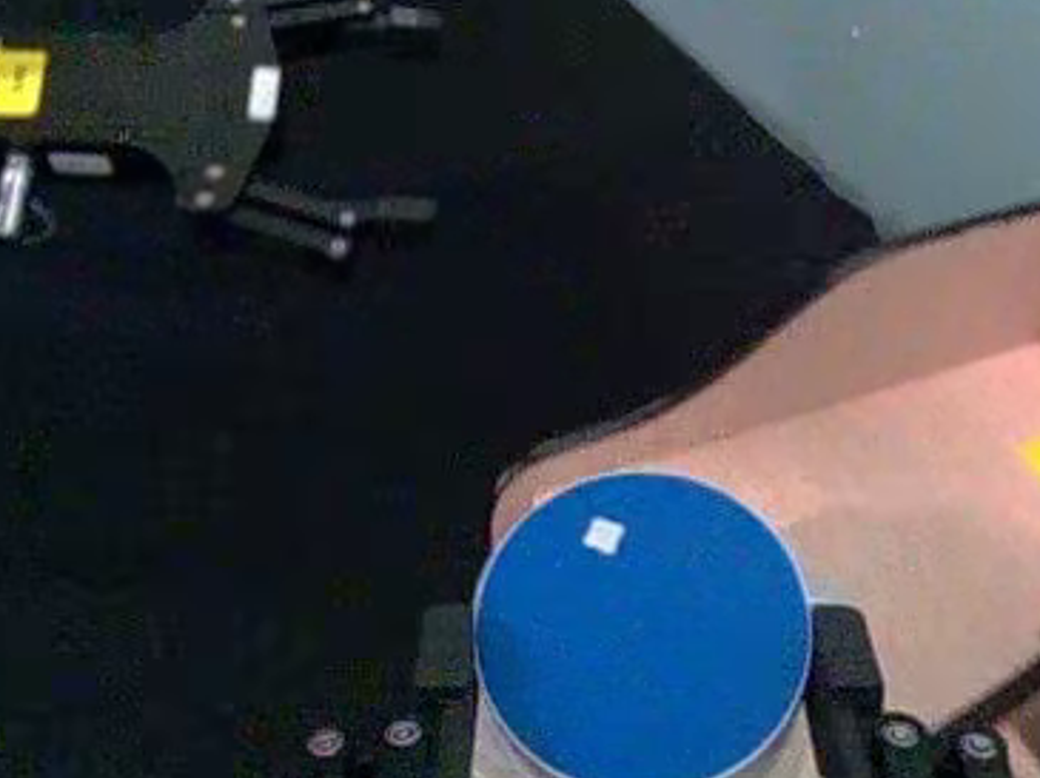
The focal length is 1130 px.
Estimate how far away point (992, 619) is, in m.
0.275
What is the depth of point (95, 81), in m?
0.347
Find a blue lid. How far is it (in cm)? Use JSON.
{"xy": [645, 642], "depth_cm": 15.4}
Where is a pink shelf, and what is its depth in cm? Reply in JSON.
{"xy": [970, 380], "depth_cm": 33.9}
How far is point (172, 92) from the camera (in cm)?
34.9
